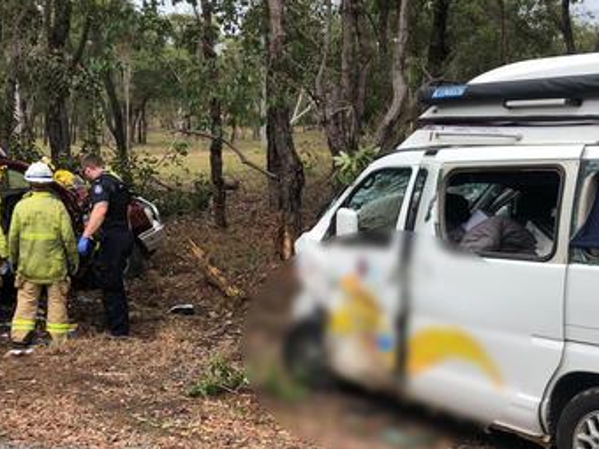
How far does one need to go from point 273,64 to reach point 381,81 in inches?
374

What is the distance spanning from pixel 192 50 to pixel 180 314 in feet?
15.7

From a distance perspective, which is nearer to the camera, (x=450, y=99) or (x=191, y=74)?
(x=450, y=99)

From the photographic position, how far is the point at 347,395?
2.33 metres

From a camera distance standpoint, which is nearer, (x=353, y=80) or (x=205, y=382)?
(x=205, y=382)

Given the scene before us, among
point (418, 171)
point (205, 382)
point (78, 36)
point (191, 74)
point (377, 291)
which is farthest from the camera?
point (78, 36)

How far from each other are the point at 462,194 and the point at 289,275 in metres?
2.05

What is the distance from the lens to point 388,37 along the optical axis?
22.1 metres

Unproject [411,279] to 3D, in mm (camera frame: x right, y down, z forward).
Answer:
(271, 133, 2254)

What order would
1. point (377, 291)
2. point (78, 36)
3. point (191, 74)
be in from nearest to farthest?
point (377, 291) < point (191, 74) < point (78, 36)

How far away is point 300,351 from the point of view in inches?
89.5

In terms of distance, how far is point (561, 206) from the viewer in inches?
188

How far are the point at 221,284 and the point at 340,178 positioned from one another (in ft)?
7.84

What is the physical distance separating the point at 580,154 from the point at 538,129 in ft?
1.25

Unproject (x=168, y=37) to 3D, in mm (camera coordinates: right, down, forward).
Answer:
(-1945, -2753, 13734)

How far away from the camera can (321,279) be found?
7.59ft

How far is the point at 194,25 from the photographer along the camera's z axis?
1420 centimetres

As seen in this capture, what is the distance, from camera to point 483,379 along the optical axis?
242 cm

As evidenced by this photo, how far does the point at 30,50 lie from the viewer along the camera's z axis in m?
15.1

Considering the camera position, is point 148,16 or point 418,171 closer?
point 418,171

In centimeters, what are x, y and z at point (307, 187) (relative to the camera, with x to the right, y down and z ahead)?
(17, -81, 2042)

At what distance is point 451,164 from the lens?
497 centimetres

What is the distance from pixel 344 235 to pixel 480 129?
2615mm
